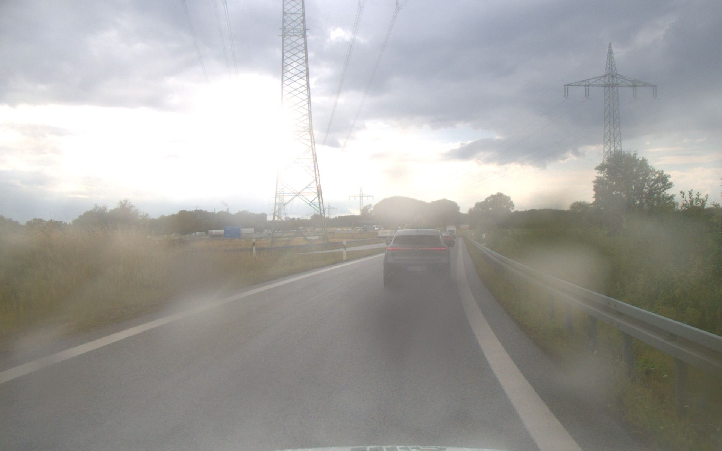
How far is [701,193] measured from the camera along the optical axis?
12955mm

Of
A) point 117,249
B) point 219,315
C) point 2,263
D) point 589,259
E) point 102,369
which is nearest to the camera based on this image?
point 102,369

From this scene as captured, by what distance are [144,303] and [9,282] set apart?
3.24 m

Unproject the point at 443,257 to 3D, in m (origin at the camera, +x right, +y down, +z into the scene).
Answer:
(1.86, 0.81, 14.71)

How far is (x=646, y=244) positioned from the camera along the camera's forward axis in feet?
51.3

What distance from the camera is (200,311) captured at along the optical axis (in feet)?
36.2

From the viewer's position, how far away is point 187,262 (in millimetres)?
23140

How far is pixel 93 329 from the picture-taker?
9.30 m

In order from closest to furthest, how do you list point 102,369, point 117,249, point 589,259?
point 102,369 < point 589,259 < point 117,249

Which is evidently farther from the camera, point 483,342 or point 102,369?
point 483,342

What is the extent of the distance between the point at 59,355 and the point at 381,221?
8.86 metres

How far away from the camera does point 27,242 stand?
58.6ft

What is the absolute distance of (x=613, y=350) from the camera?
289 inches

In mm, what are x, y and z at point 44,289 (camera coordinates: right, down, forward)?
(-7759, 1550, 14616)

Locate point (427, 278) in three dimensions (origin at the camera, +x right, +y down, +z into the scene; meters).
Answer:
(1.47, 1.31, 14.66)

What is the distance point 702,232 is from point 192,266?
15626 mm

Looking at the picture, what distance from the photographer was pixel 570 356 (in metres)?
7.27

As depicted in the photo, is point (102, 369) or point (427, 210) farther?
point (427, 210)

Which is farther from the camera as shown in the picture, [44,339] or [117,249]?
[117,249]

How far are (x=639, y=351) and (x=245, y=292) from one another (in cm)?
967

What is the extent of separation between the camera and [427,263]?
1471 cm

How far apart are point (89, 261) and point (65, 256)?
1351mm

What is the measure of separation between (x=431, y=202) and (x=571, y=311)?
6.16 meters
